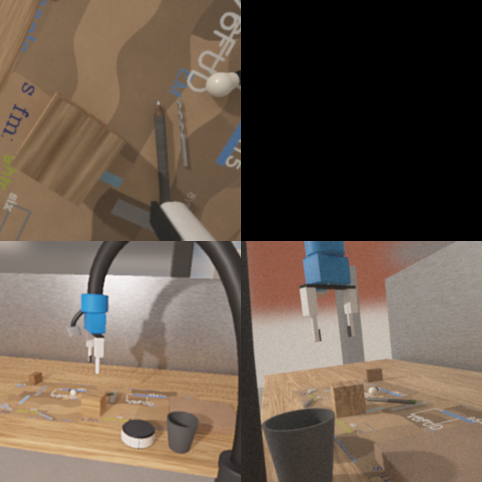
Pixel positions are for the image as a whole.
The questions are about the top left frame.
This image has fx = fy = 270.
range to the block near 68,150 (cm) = 18.6
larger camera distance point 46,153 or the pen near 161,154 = pen near 161,154
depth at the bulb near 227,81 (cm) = 24.5
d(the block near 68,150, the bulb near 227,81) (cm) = 14.4
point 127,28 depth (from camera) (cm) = 24.1
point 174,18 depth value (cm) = 24.8
